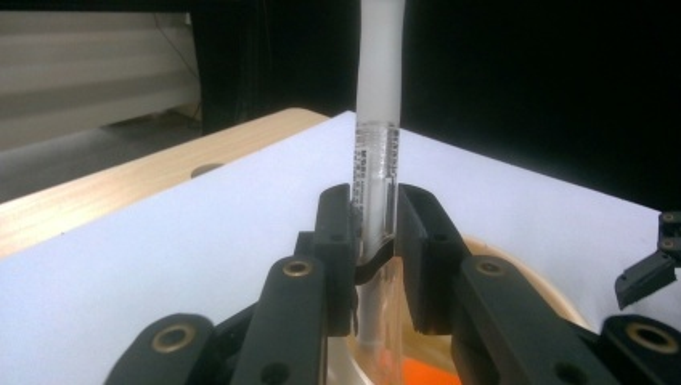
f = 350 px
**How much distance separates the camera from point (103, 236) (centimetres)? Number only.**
25.0

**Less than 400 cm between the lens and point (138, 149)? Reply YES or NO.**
YES

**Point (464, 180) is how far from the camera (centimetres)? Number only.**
40.0

